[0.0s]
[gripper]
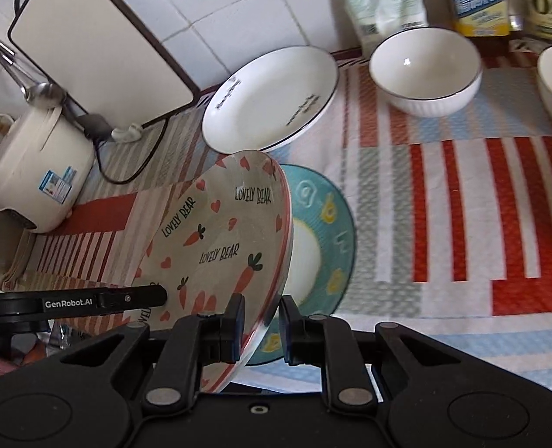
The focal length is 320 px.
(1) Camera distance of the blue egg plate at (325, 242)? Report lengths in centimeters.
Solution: ~29.2 centimeters
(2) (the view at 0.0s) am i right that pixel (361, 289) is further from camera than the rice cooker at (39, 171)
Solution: no
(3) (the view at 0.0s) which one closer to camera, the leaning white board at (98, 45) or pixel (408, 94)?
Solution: pixel (408, 94)
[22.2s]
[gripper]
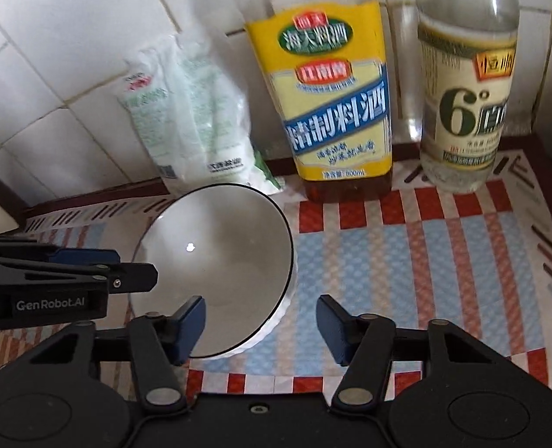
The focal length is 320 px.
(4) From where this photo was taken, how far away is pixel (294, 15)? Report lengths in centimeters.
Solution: ~13.4 centimeters
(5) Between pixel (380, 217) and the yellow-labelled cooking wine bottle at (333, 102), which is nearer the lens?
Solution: the yellow-labelled cooking wine bottle at (333, 102)
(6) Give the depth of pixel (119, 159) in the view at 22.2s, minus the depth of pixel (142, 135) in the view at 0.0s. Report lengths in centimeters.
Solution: -24.7 centimeters
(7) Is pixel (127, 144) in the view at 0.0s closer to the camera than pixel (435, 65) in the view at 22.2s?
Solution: no
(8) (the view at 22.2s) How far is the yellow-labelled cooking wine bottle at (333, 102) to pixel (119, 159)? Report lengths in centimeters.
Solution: ~25.9 centimeters
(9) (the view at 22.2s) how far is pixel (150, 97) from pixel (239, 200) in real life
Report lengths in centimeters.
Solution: ~11.8 centimeters
